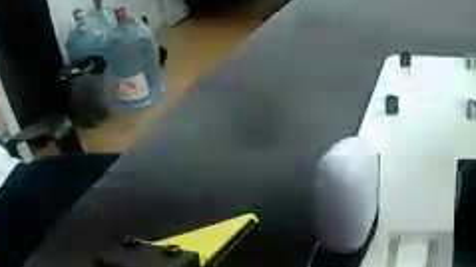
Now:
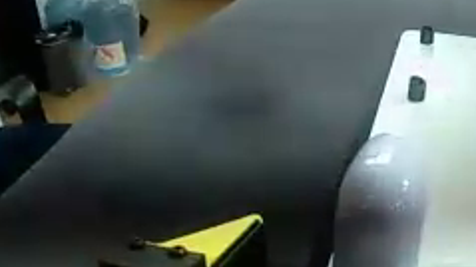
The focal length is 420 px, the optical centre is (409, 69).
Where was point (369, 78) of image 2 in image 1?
[358, 97]
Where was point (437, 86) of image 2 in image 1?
[409, 101]
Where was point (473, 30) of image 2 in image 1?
[447, 50]
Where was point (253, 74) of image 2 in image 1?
[266, 101]
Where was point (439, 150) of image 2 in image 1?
[405, 150]
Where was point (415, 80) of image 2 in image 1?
[390, 98]
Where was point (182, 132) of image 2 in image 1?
[213, 149]
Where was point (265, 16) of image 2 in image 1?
[274, 50]
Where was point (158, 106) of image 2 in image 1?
[192, 130]
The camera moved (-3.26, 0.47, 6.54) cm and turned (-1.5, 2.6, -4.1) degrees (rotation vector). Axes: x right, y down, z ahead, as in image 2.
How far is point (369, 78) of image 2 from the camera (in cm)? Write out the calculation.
Same point in image 1: (358, 97)
Lens distortion: small
Without the rotation = (358, 97) rotated by (1.5, -2.6, 4.1) degrees = (337, 82)
Parallax in x = 337 - 369 = -32 px
Pixels from centre = 337 - 409 = -72 px
Depth = (focal length * move right - pixels from centre * move ahead) / parallax = (420 * (-3.26) - (-72) * 6.54) / (-32) = (-1369.2 - (-470.88)) / (-32) = -898.32 / (-32) = 28.1 cm
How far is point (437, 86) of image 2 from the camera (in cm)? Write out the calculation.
Same point in image 1: (409, 101)
Lens distortion: small
Without the rotation = (409, 101) rotated by (1.5, -2.6, 4.1) degrees = (388, 89)
Parallax in x = 388 - 437 = -49 px
Pixels from centre = 388 - 409 = -21 px
Depth = (focal length * move right - pixels from centre * move ahead) / parallax = (420 * (-3.26) - (-21) * 6.54) / (-49) = (-1369.2 - (-137.34)) / (-49) = -1231.86 / (-49) = 25.1 cm
